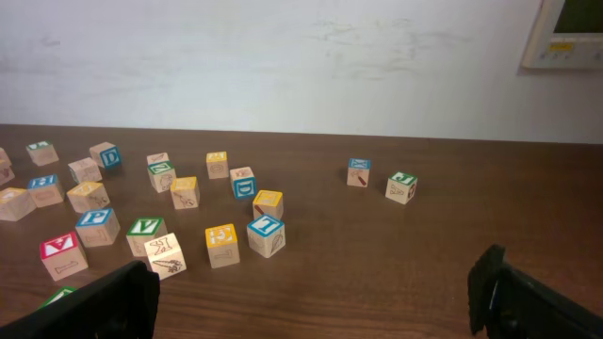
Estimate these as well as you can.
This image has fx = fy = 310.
Give your best guess for how wide the cube near (220, 235) is. I need it in m. Digits only.
0.030
Depth of the cube near (220, 235) from the viewer (m)? Digits only.
0.318
